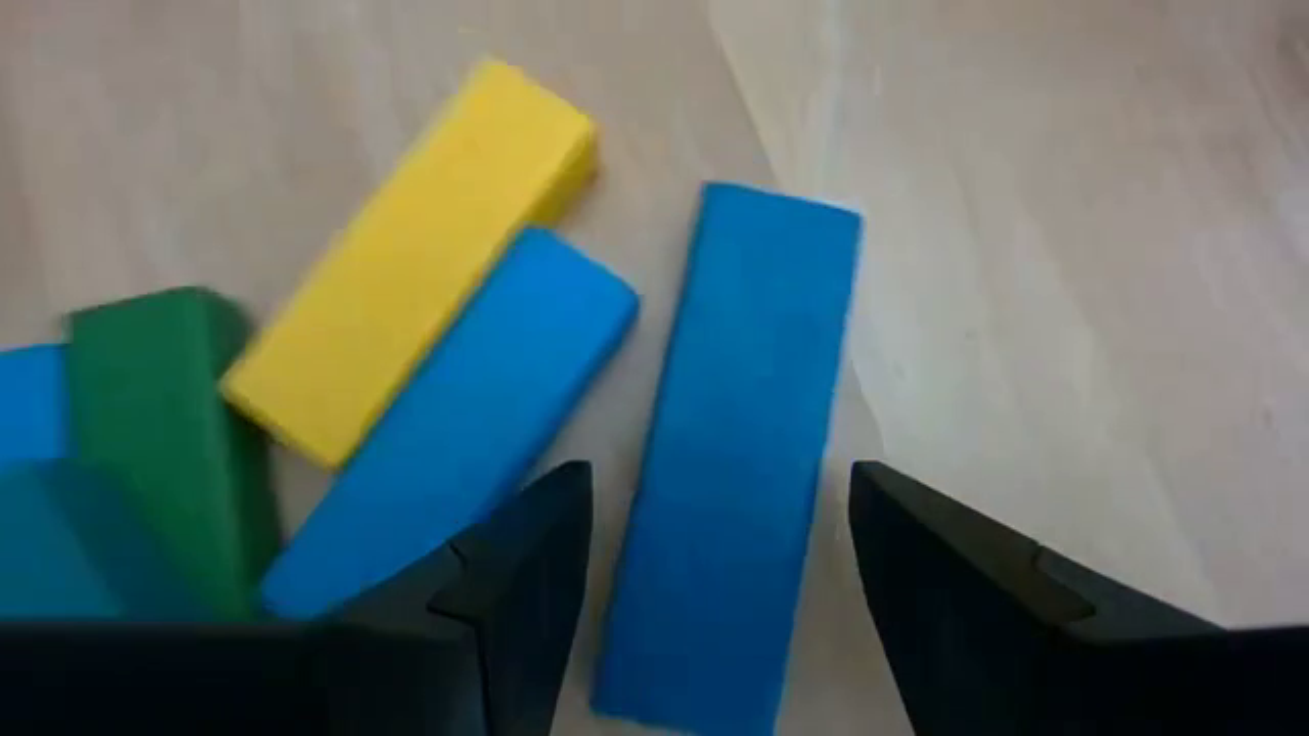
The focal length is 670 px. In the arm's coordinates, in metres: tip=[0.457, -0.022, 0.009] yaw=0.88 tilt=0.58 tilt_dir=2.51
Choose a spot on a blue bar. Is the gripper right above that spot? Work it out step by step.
Blue bar: pixel (737, 411)
Going straight down, the gripper lands at: (723, 483)
Error right in the picture ≈ 0.002 m
Error up in the picture ≈ 0.011 m
Picture right, in the arm's axes = (cos(yaw), sin(yaw)) = (cos(0.88), sin(0.88)) = (0.637, 0.771)
Picture up, in the arm's axes = (-sin(yaw), cos(yaw)) = (-0.771, 0.637)
Move = error right × picture right + error up × picture up = 0.002 × (0.637, 0.771) + 0.011 × (-0.771, 0.637) = (-0.007, 0.009) m
New position = tip + move = (0.457, -0.022) + (-0.007, 0.009) = (0.450, -0.013) m
Length of the move = √((-0.007)² + 0.009²) = 0.011 m
Lined up (within 0.02 m)? 0.011 < 0.02, so yes
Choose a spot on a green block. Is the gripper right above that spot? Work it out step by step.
Green block: pixel (166, 438)
Going straight down, the gripper lands at: (723, 483)
Error right in the picture ≈ -0.089 m
Error up in the picture ≈ 0.006 m
Picture right, in the arm's axes = (cos(yaw), sin(yaw)) = (cos(0.88), sin(0.88)) = (0.637, 0.771)
Picture up, in the arm's axes = (-sin(yaw), cos(yaw)) = (-0.771, 0.637)
Move = error right × picture right + error up × picture up = -0.089 × (0.637, 0.771) + 0.006 × (-0.771, 0.637) = (-0.061, -0.065) m
New position = tip + move = (0.457, -0.022) + (-0.061, -0.065) = (0.396, -0.087) m
Length of the move = √((-0.061)² + (-0.065)²) = 0.089 m
Lined up (within 0.02 m)? 0.089 ≥ 0.02, so no
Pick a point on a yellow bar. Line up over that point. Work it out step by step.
Yellow bar: pixel (412, 254)
Going straight down, the gripper lands at: (723, 483)
Error right in the picture ≈ -0.052 m
Error up in the picture ≈ 0.038 m
Picture right, in the arm's axes = (cos(yaw), sin(yaw)) = (cos(0.88), sin(0.88)) = (0.637, 0.771)
Picture up, in the arm's axes = (-sin(yaw), cos(yaw)) = (-0.771, 0.637)
Move = error right × picture right + error up × picture up = -0.052 × (0.637, 0.771) + 0.038 × (-0.771, 0.637) = (-0.062, -0.016) m
New position = tip + move = (0.457, -0.022) + (-0.062, -0.016) = (0.395, -0.038) m
Length of the move = √((-0.062)² + (-0.016)²) = 0.064 m
Lined up to begin with (within 0.02 m)? 0.064 ≥ 0.02, so no
